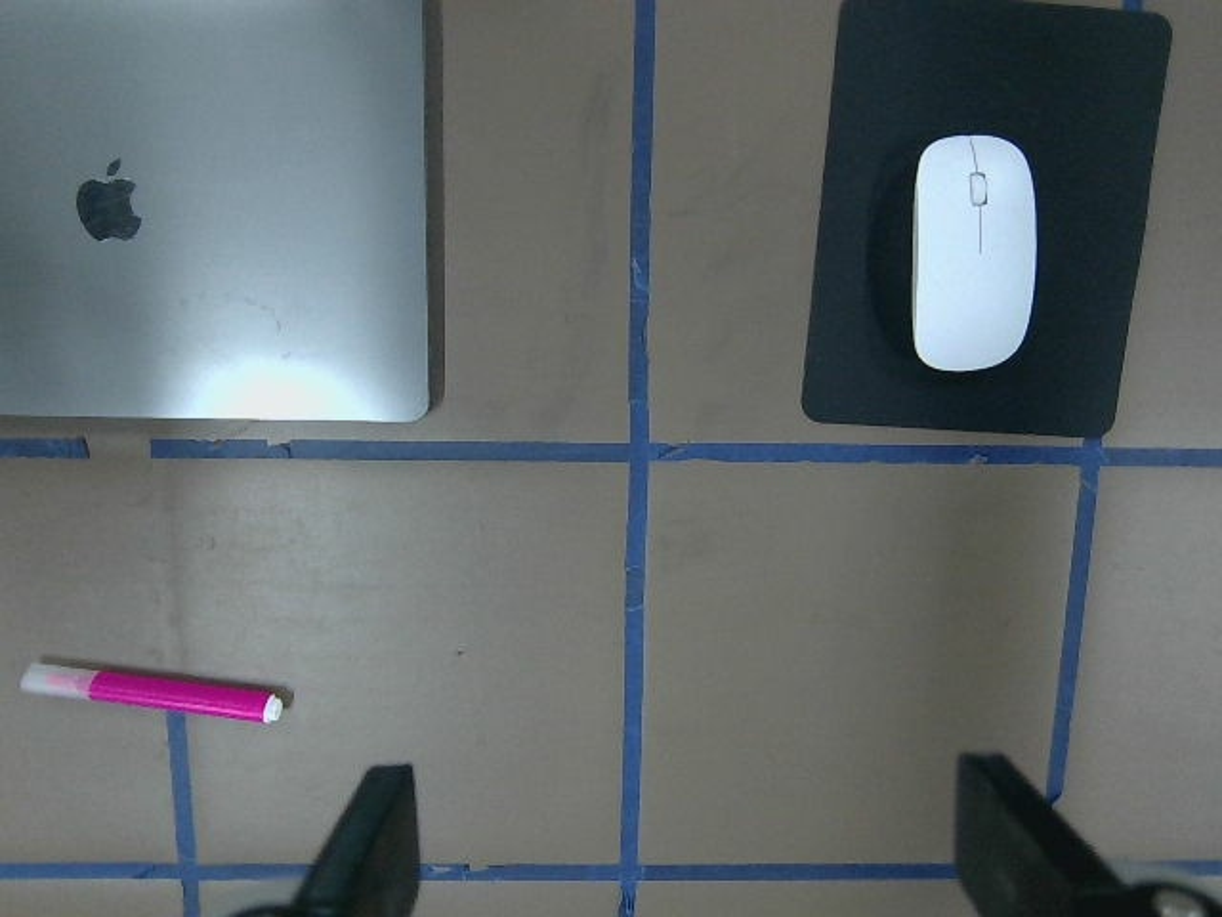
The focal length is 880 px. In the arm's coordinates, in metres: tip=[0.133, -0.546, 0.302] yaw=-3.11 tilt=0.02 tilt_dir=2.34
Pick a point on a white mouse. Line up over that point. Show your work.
White mouse: pixel (974, 201)
Spot straight below the gripper: (633, 508)
Offset right in the image ≈ 0.162 m
Offset up in the image ≈ 0.150 m
Image right, in the arm's axes = (cos(yaw), sin(yaw)) = (cos(-3.11), sin(-3.11)) = (-1.000, -0.032)
Image up, in the arm's axes = (-sin(yaw), cos(yaw)) = (0.032, -1.000)
Move = offset right * image right + offset up * image up = 0.162 * (-1.000, -0.032) + 0.150 * (0.032, -1.000) = (-0.157, -0.155) m
New position = tip + move = (0.133, -0.546) + (-0.157, -0.155) = (-0.024, -0.701) m
Length of the move = sqrt((-0.157)^2 + (-0.155)^2) = 0.221 m
Lined up to begin with (within 0.02 m)? 0.221 >= 0.02, so no
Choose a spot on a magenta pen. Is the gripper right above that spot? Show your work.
Magenta pen: pixel (104, 686)
Spot straight below the gripper: (633, 508)
Offset right in the image ≈ -0.280 m
Offset up in the image ≈ -0.088 m
Image right, in the arm's axes = (cos(yaw), sin(yaw)) = (cos(-3.11), sin(-3.11)) = (-1.000, -0.032)
Image up, in the arm's axes = (-sin(yaw), cos(yaw)) = (0.032, -1.000)
Move = offset right * image right + offset up * image up = -0.280 * (-1.000, -0.032) + (-0.088) * (0.032, -1.000) = (0.277, 0.097) m
New position = tip + move = (0.133, -0.546) + (0.277, 0.097) = (0.410, -0.449) m
Length of the move = sqrt(0.277^2 + 0.097^2) = 0.293 m
Lined up (within 0.02 m)? 0.293 >= 0.02, so no
